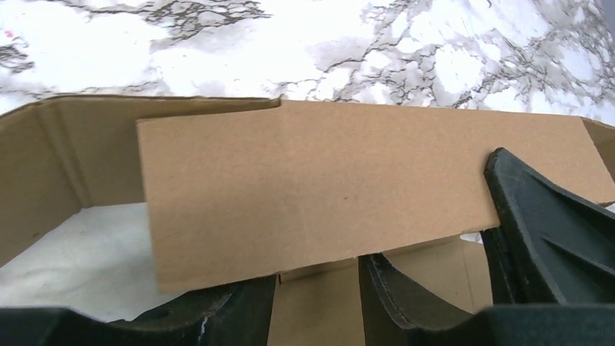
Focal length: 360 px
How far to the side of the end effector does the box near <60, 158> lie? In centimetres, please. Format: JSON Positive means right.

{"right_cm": -7.1}

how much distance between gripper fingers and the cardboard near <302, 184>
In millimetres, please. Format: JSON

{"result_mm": 51}

